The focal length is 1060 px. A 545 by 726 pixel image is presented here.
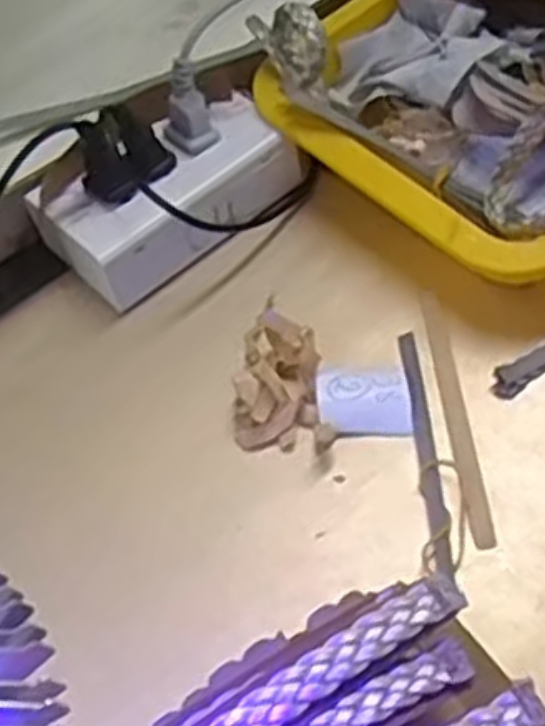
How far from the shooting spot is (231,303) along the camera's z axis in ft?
1.69

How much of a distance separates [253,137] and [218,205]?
4.0 cm

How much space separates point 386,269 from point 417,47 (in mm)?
129

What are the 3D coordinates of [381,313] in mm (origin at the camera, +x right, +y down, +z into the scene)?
(52, -24, 504)

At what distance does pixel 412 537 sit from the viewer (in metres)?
0.43

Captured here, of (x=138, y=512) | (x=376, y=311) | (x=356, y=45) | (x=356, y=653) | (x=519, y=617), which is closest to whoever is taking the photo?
(x=356, y=653)

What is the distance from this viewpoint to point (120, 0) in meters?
0.60

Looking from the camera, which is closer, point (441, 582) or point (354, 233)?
point (441, 582)

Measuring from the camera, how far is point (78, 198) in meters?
0.51

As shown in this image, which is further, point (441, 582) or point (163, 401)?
point (163, 401)

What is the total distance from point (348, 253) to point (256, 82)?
3.96 inches

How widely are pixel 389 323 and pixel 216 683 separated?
236 millimetres

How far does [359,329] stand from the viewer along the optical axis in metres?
0.50

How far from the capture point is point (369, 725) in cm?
29.0

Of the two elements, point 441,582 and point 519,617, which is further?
point 519,617

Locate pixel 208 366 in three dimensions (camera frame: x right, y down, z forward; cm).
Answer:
(-2.9, 0.1, 50.0)

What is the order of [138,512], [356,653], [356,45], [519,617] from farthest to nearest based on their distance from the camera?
[356,45]
[138,512]
[519,617]
[356,653]

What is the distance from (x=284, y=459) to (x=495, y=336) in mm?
115

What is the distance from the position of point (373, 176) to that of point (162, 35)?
0.521ft

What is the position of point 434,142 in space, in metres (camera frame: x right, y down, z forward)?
(0.084, -0.114, 0.541)

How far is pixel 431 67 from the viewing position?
541 mm

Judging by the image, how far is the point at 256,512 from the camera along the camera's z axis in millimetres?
455

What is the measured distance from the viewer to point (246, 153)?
527 millimetres
